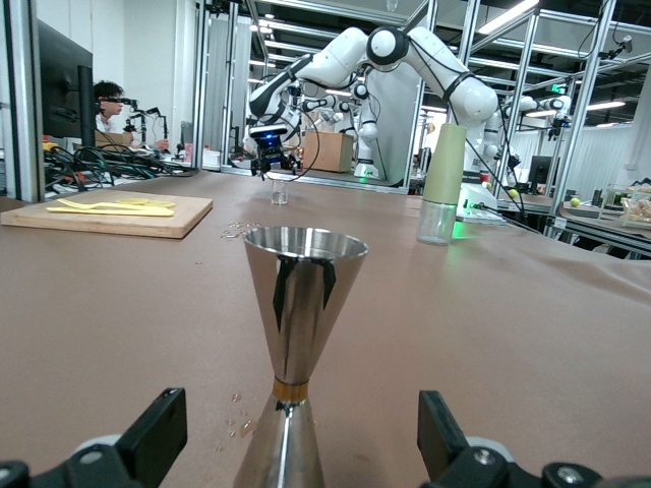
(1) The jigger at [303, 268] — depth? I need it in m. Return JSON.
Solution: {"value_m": 0.132}
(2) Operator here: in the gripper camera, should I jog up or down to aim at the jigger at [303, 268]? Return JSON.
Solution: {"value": "up"}
